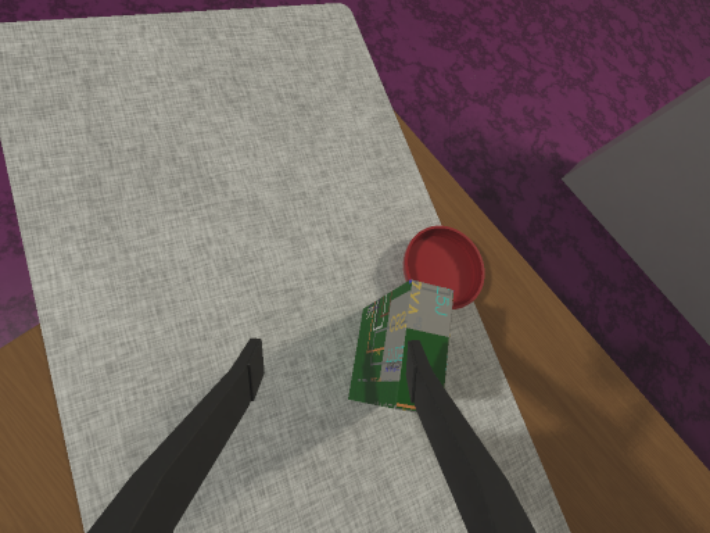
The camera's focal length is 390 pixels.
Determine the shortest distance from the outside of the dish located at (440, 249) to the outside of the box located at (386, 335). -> 22 mm.
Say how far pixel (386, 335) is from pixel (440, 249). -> 137 mm.
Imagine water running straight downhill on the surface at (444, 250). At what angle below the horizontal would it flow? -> 0°.
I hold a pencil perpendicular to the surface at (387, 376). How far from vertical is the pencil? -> 90°.
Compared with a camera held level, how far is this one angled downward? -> 68°.
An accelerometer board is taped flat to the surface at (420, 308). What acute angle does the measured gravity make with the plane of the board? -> 90°.
